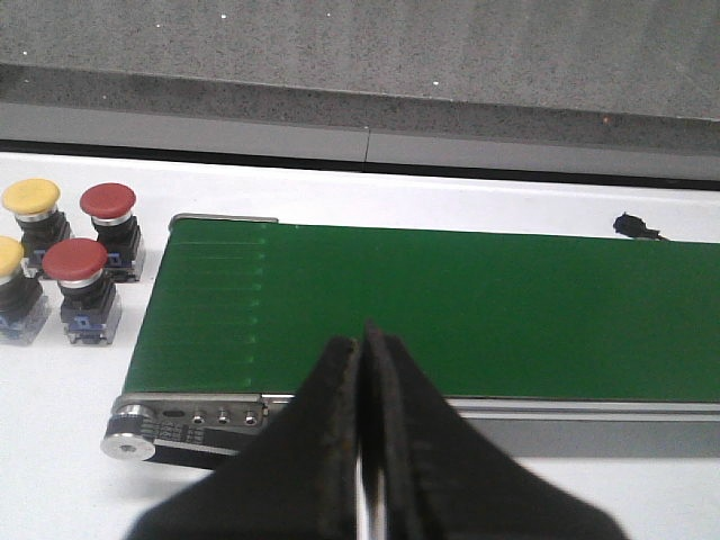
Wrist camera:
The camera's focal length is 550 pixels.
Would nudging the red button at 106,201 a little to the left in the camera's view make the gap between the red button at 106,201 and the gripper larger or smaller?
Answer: larger
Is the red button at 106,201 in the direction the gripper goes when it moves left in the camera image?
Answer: yes
